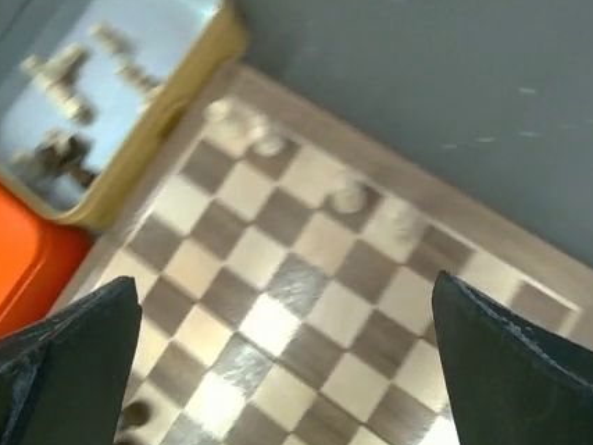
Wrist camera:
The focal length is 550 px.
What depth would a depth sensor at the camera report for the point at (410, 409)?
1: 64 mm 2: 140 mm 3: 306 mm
3
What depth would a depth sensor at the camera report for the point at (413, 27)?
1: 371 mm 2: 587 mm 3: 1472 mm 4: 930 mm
1
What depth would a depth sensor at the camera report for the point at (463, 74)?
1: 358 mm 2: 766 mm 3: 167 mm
1
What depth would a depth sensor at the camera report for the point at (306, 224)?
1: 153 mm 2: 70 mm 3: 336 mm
3
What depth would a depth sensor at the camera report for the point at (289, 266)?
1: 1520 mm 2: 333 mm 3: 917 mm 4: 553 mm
2
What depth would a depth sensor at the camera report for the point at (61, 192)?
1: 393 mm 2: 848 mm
1
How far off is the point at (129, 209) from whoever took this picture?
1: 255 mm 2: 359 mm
2
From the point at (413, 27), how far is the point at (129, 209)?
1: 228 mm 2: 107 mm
1
